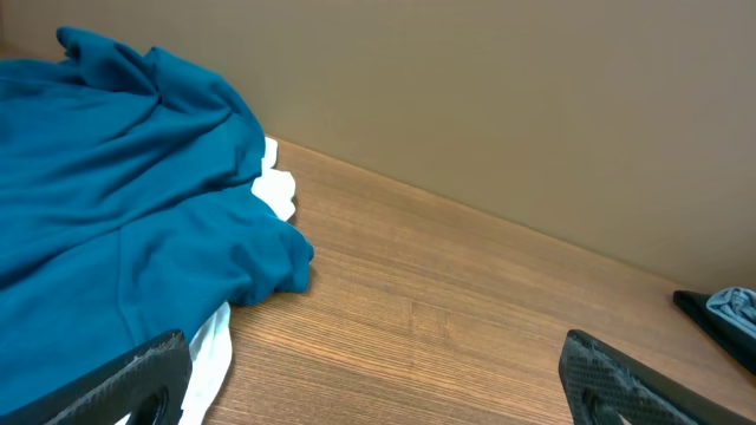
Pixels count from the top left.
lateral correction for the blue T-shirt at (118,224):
left
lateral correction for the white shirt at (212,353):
left
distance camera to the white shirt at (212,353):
10.0 inches
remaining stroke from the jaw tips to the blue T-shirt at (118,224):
7.2 inches
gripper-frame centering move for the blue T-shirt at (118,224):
7.7 inches to the left, then 2.4 inches down
